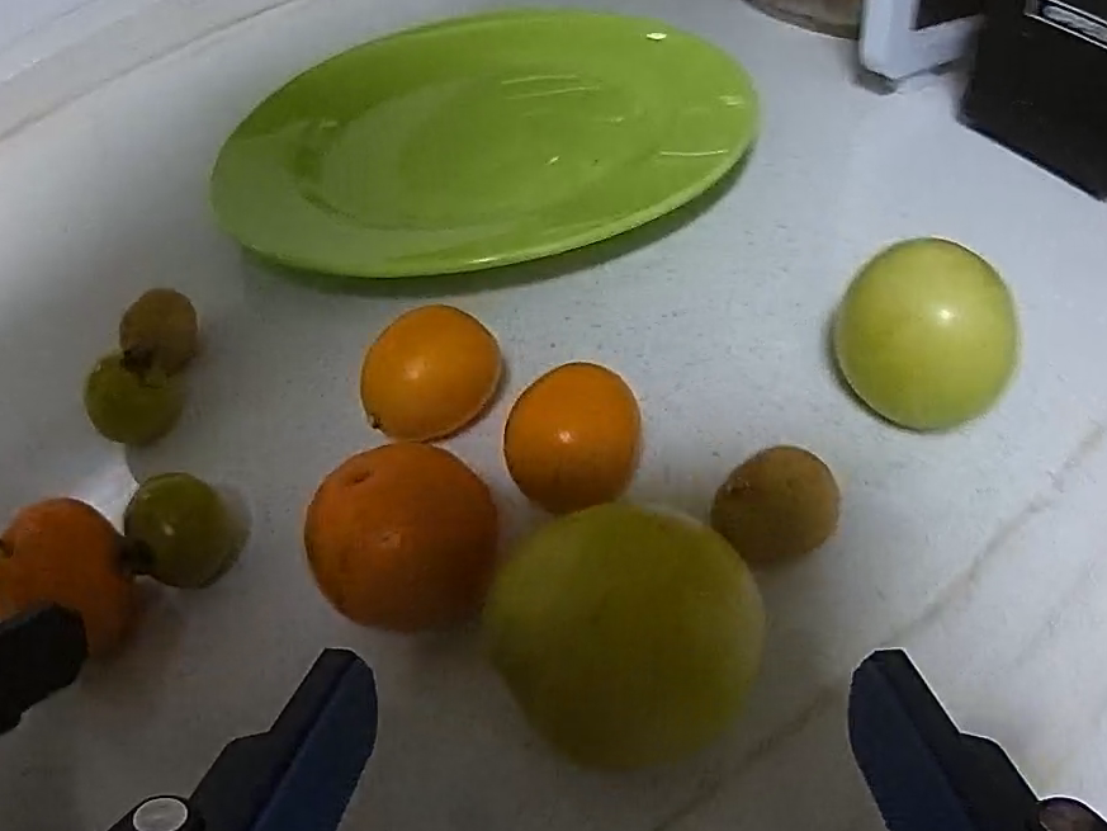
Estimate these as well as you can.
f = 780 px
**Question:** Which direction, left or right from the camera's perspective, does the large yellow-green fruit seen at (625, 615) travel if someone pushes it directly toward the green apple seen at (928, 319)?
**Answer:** Right

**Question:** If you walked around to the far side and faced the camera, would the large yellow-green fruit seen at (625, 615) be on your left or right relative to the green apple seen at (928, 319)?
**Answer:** Right

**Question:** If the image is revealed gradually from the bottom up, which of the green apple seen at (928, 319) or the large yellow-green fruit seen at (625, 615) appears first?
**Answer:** The large yellow-green fruit

